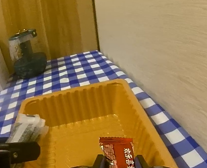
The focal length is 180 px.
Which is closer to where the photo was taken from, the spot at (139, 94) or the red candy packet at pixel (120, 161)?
red candy packet at pixel (120, 161)
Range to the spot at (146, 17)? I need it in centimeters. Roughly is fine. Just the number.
35
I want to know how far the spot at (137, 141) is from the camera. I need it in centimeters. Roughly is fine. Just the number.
26
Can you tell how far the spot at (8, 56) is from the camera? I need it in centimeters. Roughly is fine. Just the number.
66
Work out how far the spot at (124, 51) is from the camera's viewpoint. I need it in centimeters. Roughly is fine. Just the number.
52
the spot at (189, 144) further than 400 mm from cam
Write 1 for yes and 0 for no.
0
